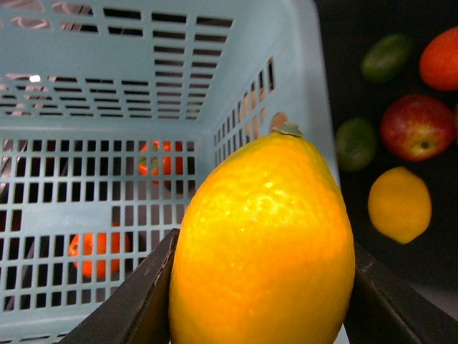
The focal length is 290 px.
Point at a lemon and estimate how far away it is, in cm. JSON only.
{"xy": [261, 244], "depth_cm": 6.7}
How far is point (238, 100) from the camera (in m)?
0.26
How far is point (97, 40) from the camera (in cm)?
20.4
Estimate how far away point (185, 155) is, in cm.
34.0
